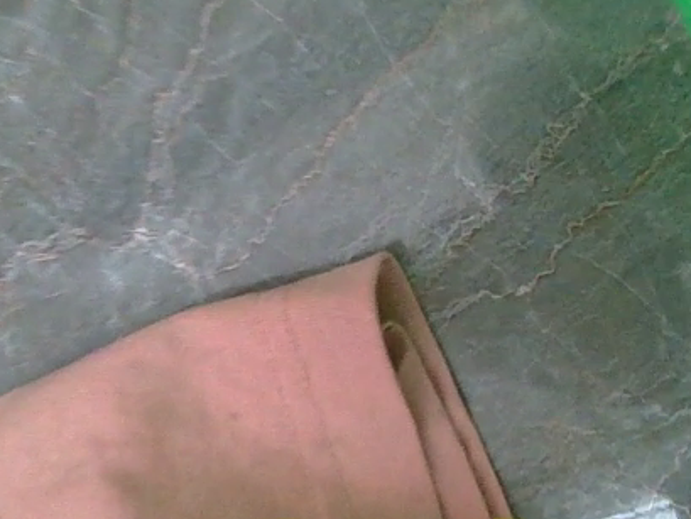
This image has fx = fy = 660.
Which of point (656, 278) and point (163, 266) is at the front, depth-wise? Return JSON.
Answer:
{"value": "point (656, 278)"}
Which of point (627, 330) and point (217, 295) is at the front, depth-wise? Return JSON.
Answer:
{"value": "point (627, 330)"}
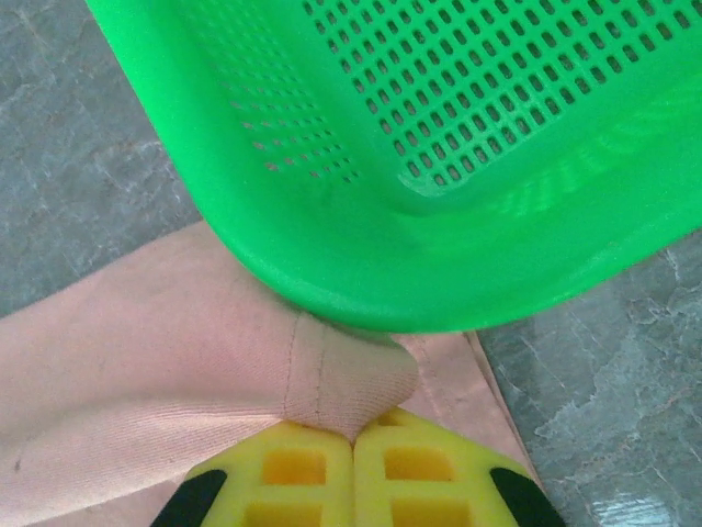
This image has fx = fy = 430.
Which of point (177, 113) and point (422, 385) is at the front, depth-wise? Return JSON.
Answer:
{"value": "point (177, 113)"}
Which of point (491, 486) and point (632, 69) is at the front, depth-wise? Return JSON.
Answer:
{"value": "point (491, 486)"}
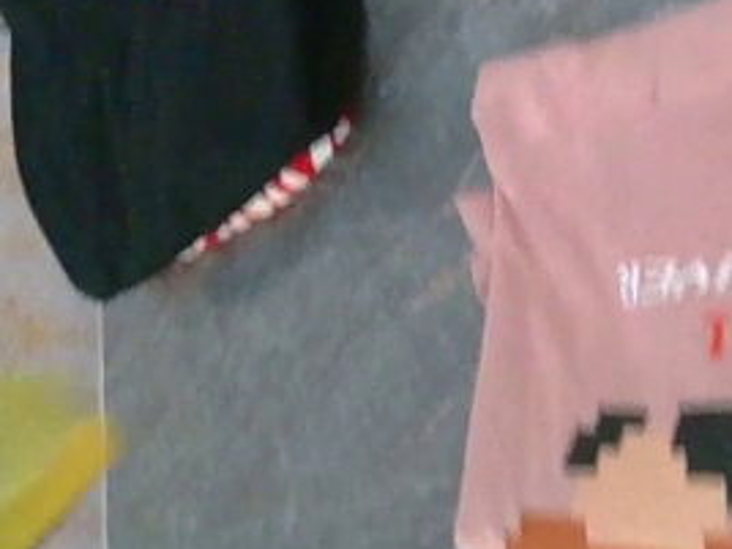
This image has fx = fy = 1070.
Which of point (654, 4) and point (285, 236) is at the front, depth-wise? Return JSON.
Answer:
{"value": "point (654, 4)"}
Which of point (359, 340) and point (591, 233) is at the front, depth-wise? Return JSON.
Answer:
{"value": "point (591, 233)"}
